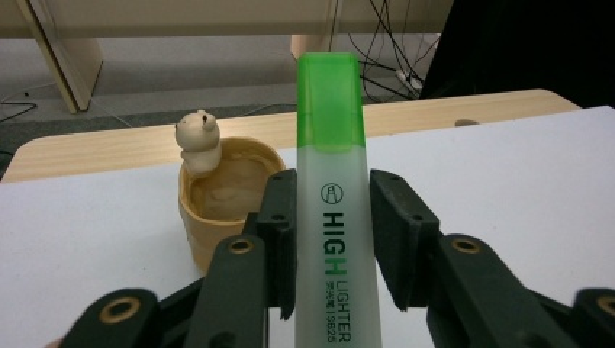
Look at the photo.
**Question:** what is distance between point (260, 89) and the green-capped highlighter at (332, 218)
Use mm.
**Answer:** Around 1830 millimeters.

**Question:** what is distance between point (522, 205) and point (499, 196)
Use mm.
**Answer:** Around 23 millimeters.

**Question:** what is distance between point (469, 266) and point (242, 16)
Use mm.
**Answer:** Around 1592 millimeters.

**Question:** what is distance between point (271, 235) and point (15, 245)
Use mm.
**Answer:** Around 259 millimeters.

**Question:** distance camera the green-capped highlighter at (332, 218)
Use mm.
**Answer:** I'd estimate 88 millimeters.

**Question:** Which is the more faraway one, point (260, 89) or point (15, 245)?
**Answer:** Point (260, 89), it's more distant.

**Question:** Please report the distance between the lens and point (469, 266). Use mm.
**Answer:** It's 62 millimeters away.

